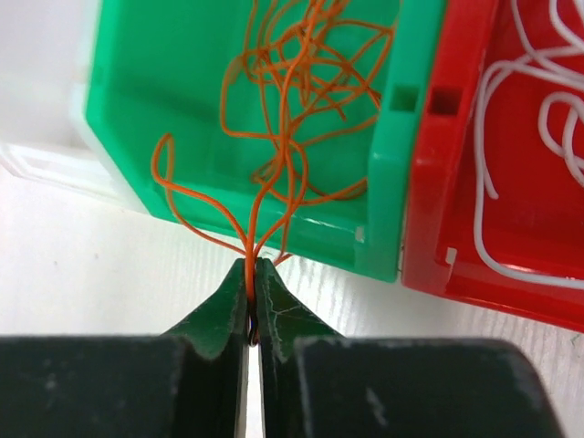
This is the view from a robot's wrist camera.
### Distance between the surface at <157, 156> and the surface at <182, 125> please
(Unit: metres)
about 0.022 metres

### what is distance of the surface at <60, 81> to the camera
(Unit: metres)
about 0.243 metres

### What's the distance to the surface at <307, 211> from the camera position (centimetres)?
about 15.4 centimetres

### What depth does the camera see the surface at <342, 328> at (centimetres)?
about 19.2 centimetres

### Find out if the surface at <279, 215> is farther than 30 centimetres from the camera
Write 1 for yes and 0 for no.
0

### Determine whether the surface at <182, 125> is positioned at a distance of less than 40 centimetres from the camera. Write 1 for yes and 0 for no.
1

